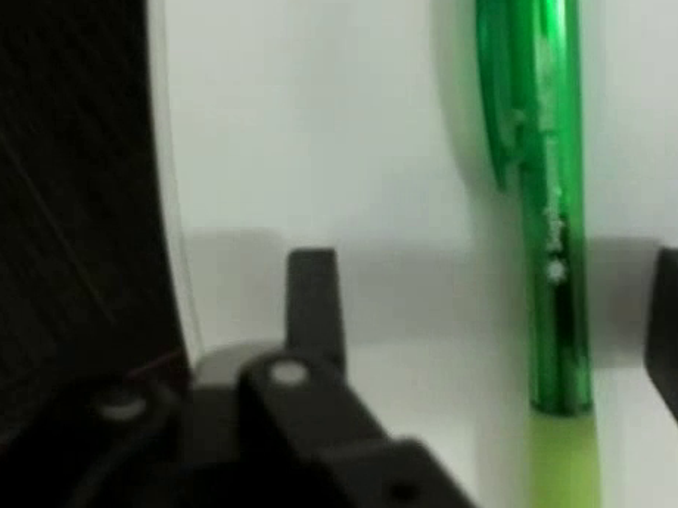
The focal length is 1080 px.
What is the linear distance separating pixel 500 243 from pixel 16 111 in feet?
2.409

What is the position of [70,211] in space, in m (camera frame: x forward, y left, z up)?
(0.865, 0.218, 0.035)

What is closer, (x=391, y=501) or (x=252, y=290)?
(x=391, y=501)

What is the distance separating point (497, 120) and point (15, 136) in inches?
29.27

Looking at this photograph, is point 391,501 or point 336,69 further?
point 336,69

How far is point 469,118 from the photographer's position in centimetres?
16.9

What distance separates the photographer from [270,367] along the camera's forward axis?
126 mm

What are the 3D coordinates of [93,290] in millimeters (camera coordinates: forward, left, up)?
(884, 202, -30)

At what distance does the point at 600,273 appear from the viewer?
0.176 metres

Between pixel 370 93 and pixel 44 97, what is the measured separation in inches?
28.37

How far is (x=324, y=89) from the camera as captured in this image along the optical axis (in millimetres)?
167

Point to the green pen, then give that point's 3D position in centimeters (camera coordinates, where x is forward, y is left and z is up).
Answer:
(554, 103), at (16.1, -3.2, 2.2)

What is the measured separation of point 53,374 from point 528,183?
2.604ft

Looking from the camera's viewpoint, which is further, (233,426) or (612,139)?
(612,139)

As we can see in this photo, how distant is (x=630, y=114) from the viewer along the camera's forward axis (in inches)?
6.61

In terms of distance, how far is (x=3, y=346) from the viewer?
0.899 metres

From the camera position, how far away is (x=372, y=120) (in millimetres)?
169

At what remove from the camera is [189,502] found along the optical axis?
117 mm
